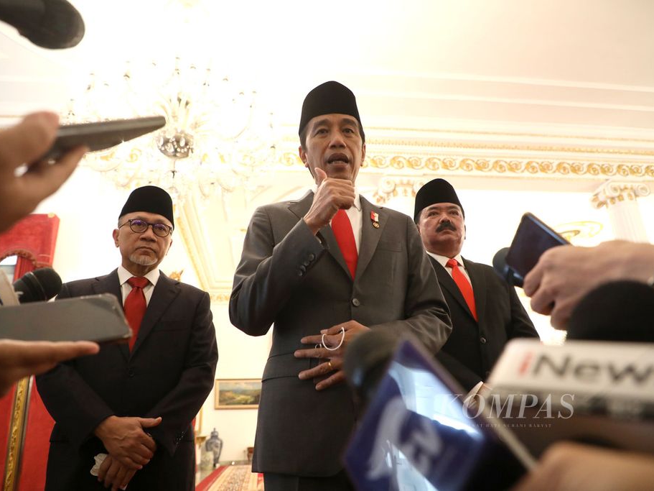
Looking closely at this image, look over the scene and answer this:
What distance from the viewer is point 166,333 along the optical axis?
203cm

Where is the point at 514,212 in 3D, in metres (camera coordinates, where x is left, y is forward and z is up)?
(-3.58, 8.51, 0.63)

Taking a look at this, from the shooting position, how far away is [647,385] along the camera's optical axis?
0.29m

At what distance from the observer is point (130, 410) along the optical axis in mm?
1847

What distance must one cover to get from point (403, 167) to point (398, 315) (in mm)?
4726

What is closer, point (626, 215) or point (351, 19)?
point (351, 19)

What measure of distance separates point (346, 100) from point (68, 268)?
5428 mm

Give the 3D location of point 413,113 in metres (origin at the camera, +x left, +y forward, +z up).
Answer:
(-1.15, 5.92, 1.75)

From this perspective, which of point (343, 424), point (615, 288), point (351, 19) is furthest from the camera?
point (351, 19)

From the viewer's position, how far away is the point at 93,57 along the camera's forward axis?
4845 mm

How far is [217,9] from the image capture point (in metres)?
4.30

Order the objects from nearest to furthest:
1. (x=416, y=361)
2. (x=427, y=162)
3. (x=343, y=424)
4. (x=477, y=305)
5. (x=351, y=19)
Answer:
1. (x=416, y=361)
2. (x=343, y=424)
3. (x=477, y=305)
4. (x=351, y=19)
5. (x=427, y=162)

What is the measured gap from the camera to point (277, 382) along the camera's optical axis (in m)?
1.29

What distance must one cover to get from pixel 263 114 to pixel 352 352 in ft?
13.0

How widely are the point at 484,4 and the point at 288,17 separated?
190cm

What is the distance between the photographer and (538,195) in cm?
797

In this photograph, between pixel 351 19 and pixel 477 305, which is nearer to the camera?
pixel 477 305

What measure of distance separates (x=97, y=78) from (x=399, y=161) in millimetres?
3670

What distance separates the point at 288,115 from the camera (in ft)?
18.8

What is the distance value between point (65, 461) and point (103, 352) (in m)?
0.42

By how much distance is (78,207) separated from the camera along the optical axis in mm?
6137

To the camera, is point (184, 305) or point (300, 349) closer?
point (300, 349)

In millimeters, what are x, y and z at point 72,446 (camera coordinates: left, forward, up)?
(987, 1719, -778)
